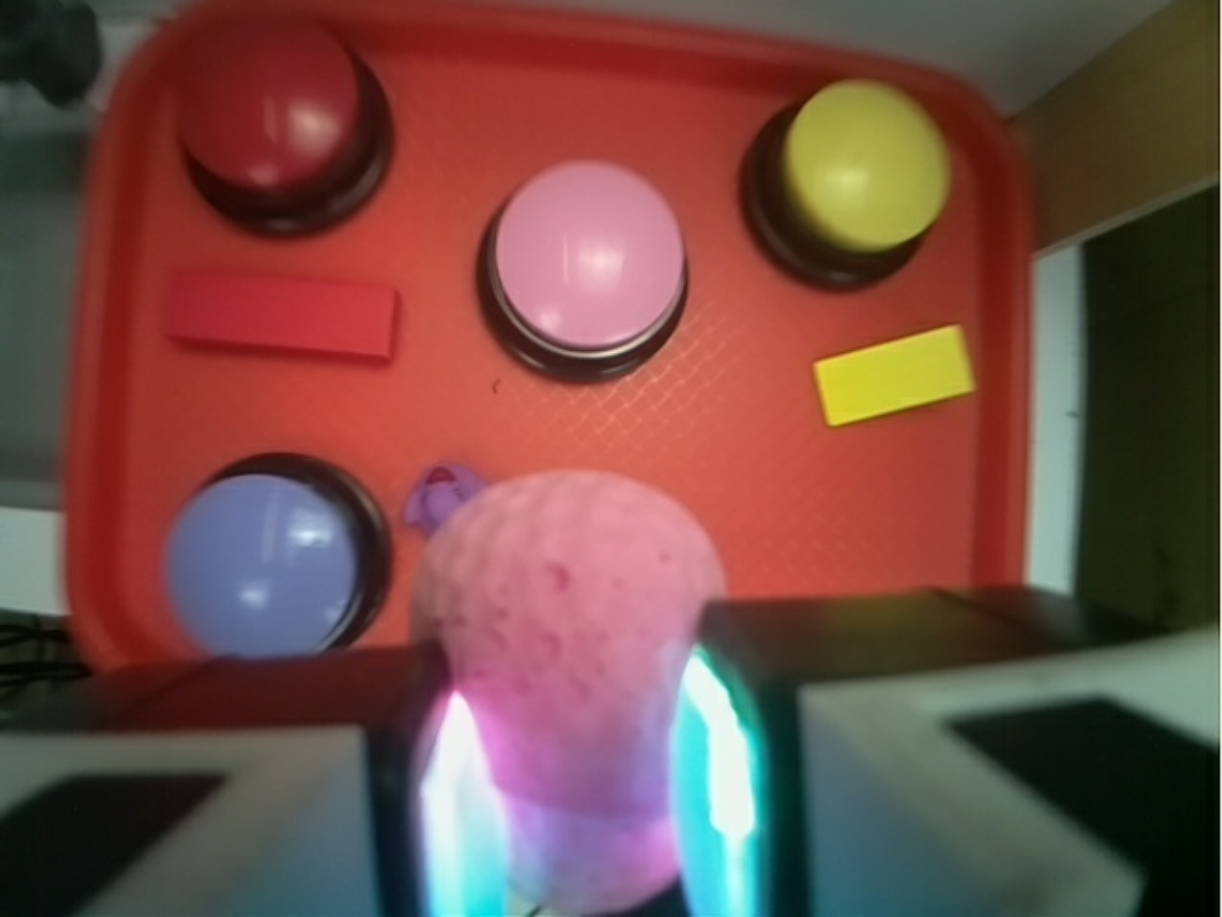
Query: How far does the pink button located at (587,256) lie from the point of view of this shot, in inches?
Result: 9.0 inches.
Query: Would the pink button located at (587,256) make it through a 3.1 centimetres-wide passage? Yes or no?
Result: No.
